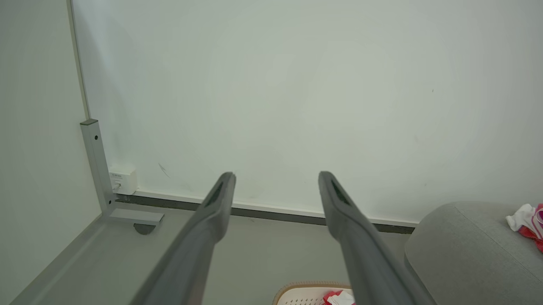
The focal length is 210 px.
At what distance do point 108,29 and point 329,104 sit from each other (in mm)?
692

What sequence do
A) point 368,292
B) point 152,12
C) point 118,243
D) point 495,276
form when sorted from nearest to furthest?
point 368,292 → point 495,276 → point 152,12 → point 118,243

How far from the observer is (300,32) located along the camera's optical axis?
579mm

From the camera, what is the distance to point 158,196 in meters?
0.800

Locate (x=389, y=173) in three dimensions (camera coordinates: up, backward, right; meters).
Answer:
(-0.046, -0.784, 0.449)

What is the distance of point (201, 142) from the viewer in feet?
2.364

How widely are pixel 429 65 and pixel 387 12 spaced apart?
0.209 metres

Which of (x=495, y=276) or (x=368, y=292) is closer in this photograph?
(x=368, y=292)

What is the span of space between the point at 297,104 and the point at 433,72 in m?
0.435

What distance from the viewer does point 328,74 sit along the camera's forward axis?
630mm

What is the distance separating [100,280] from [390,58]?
3.446ft

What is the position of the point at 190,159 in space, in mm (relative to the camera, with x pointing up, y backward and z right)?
(9, -750, -297)

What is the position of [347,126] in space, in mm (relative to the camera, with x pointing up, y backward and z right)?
(121, -702, 255)

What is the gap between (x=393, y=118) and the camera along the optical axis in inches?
27.22

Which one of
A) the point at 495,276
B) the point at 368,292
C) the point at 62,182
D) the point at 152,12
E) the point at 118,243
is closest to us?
the point at 368,292

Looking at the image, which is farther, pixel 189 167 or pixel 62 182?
pixel 189 167

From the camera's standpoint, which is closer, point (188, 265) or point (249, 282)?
point (188, 265)

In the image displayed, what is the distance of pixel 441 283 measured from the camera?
51.4 cm

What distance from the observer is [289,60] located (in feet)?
2.005

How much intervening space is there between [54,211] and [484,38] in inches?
50.12

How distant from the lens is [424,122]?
27.39 inches

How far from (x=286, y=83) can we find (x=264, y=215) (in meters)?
0.521

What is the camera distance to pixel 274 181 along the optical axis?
79.4 cm
